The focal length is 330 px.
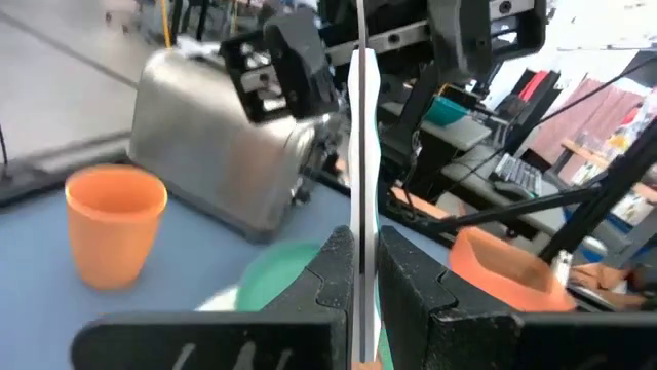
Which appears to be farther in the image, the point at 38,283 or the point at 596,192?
the point at 596,192

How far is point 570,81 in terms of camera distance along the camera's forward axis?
4688 millimetres

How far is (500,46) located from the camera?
0.633 feet

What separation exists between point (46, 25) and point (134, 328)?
14.435 feet

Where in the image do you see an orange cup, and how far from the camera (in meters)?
(116, 223), 0.275 meters

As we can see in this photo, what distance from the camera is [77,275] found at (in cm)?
32.8

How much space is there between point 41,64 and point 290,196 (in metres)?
3.153

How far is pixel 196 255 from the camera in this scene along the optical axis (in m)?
0.409

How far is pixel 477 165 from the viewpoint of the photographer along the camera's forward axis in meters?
1.024

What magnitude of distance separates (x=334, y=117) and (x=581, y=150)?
3.075 metres

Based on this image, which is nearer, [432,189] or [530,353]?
[530,353]

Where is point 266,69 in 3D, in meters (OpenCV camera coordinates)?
(-0.040, -0.073, 0.203)

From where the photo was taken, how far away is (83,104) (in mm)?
2320

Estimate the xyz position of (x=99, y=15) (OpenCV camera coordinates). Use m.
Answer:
(-2.817, -2.089, 3.989)

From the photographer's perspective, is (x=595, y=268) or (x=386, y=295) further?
(x=595, y=268)

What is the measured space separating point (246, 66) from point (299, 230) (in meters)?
0.361

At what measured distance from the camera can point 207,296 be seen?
366 mm

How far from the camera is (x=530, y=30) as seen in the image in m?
0.188
